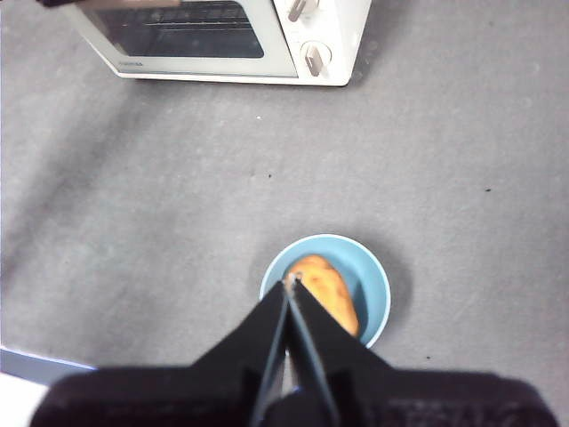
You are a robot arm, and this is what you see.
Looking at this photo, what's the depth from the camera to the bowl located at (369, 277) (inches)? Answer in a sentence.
The distance from the camera to the bowl located at (369, 277) comes out to 15.5 inches.
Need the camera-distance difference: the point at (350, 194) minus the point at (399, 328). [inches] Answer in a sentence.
The front-to-back separation from the point at (399, 328) back to the point at (350, 194) is 2.9 inches.
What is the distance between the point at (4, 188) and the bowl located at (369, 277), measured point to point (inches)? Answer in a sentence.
The point at (4, 188) and the bowl located at (369, 277) sit about 22.4 inches from each other.
